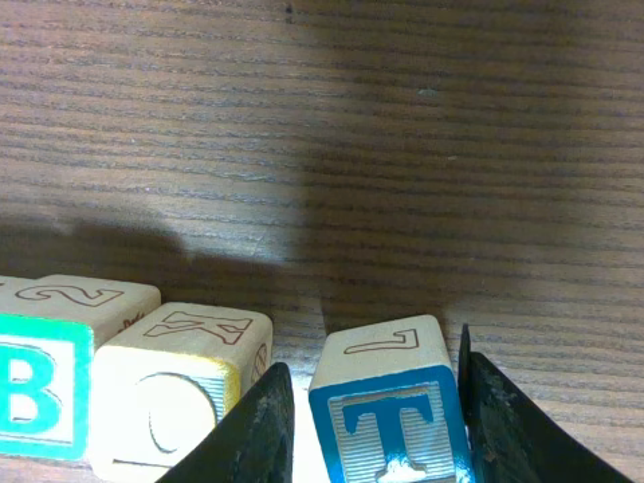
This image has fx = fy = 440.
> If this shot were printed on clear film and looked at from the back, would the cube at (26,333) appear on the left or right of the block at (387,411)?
right
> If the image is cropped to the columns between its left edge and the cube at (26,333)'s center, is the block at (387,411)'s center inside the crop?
no
